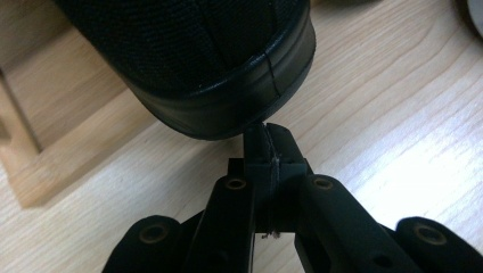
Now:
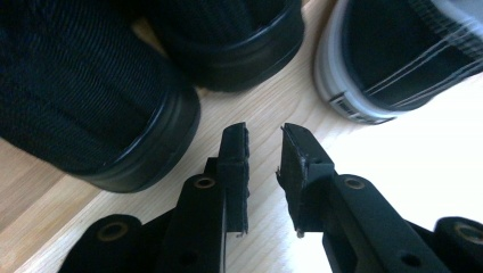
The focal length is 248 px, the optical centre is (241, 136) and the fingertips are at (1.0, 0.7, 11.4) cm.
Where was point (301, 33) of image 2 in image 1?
out of view
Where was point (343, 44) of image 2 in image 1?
out of view
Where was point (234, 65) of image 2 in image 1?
out of view
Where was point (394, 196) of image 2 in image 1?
out of view
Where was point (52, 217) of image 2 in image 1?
[118, 129]
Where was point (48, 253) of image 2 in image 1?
[108, 170]
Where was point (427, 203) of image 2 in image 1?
out of view
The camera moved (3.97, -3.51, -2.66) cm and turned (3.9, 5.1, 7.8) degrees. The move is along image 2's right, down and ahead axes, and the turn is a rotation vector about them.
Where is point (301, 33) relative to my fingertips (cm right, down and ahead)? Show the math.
Match in image 1: out of view, so can't triangulate
Depth: about 14.1 cm
Right of the camera = (x - centre x) * depth / focal length = (301 - 241) * 14.1 / 248 = 3.4 cm
Down from the camera = (y - centre y) * depth / focal length = (33 - 136) * 14.1 / 248 = -5.9 cm
From the fingertips = (right, down, depth) - fingertips = (3.4, -5.9, 14.1) - (1.0, 0.7, 11.4) = (2.4, -6.6, 2.7) cm
Would the fingertips close on that exact spot? no
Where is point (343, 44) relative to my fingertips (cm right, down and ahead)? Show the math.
Match in image 1: out of view, so can't triangulate
Depth: about 12.9 cm
Right of the camera = (x - centre x) * depth / focal length = (343 - 241) * 12.9 / 248 = 5.3 cm
Down from the camera = (y - centre y) * depth / focal length = (44 - 136) * 12.9 / 248 = -4.8 cm
From the fingertips = (right, down, depth) - fingertips = (5.3, -4.8, 12.9) - (1.0, 0.7, 11.4) = (4.3, -5.5, 1.5) cm
Would the fingertips close on that exact spot? no
